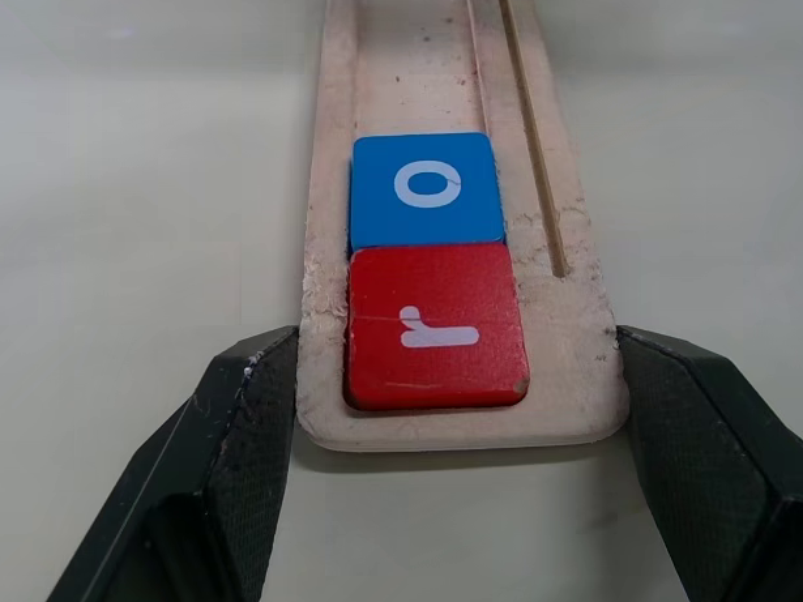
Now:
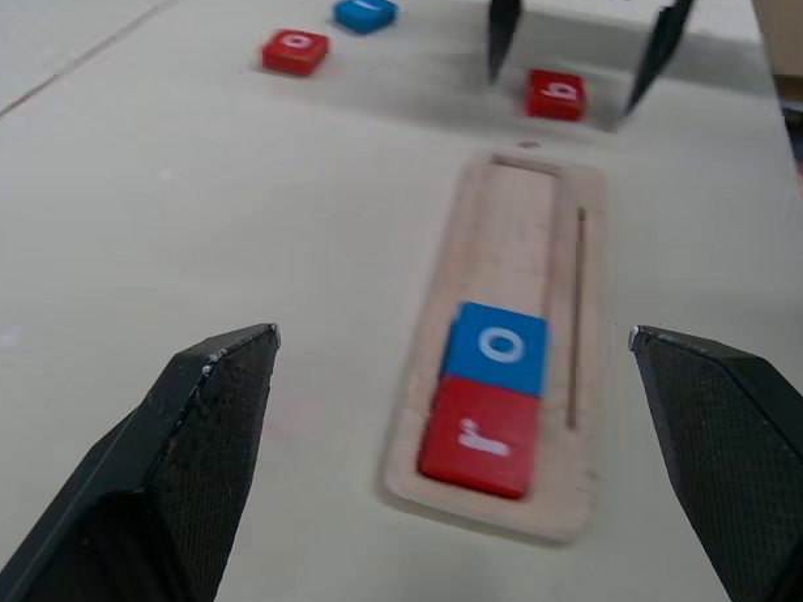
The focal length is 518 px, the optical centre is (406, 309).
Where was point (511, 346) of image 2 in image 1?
[442, 182]
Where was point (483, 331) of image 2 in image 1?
[397, 171]
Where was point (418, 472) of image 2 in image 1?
[348, 407]
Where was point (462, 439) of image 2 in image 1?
[404, 338]
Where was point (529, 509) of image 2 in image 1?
[531, 413]
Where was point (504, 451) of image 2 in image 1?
[473, 337]
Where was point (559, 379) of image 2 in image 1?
[526, 211]
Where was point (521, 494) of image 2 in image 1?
[515, 393]
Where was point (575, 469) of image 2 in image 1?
[583, 332]
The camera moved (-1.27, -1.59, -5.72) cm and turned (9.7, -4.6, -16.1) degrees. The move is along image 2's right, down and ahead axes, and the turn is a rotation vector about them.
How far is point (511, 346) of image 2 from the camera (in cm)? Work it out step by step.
Match in image 1: (442, 182)
Lens distortion: small
Corrected for the turn = (442, 182) rotated by (-9.7, 4.6, 16.1) degrees = (504, 291)
Disparity in y = 291 − 346 = -55 px
Pixels from centre = 291 − 309 = -18 px
Depth = (focal length × move down − pixels from centre × move ahead) / disparity = (518 × (-1.59) − (-18) × (-5.72)) / (-55) = (-823.62 − 102.96) / (-55) = -926.58 / (-55) = 16.8 cm
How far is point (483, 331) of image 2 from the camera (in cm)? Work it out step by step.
Match in image 1: (397, 171)
Lens distortion: small
Corrected for the turn = (397, 171) rotated by (-9.7, 4.6, 16.1) degrees = (463, 269)
Disparity in y = 269 − 331 = -62 px
Pixels from centre = 269 − 309 = -40 px
Depth = (focal length × move down − pixels from centre × move ahead) / disparity = (518 × (-1.59) − (-40) × (-5.72)) / (-62) = (-823.62 − 228.8) / (-62) = -1052.42 / (-62) = 17.0 cm
